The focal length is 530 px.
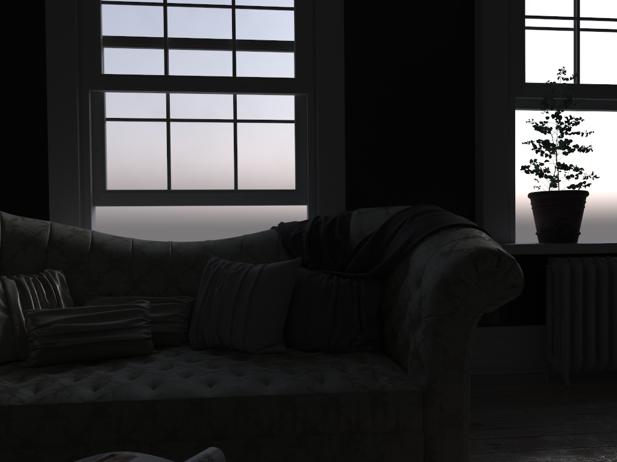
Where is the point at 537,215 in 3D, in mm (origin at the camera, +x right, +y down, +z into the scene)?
(1530, -174, 3575)

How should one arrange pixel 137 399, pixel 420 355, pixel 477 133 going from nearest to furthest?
1. pixel 137 399
2. pixel 420 355
3. pixel 477 133

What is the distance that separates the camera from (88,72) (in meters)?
3.31

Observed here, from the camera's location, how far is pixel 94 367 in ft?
7.25

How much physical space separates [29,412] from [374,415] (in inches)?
47.5

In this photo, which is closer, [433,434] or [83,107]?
[433,434]

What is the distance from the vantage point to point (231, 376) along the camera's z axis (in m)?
2.07

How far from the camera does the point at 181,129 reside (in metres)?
3.46

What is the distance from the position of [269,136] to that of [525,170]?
5.52 ft

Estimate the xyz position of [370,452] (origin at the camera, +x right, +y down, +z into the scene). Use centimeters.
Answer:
(23, 77, 195)

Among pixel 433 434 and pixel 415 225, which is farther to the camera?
pixel 415 225

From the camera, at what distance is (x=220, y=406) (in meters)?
1.90

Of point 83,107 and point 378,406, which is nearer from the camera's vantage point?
point 378,406

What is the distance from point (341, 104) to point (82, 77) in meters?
1.63

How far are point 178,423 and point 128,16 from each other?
262 centimetres

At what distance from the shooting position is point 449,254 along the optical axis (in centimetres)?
206

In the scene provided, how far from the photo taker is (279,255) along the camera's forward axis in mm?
2870

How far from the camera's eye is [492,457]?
2.36 m

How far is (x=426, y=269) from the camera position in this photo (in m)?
2.15

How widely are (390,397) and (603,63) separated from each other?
10.0 ft

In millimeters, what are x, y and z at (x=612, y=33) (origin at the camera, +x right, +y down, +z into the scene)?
(2104, -1440, 3698)

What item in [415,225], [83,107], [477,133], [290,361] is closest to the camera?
[290,361]

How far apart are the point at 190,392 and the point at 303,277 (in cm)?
89
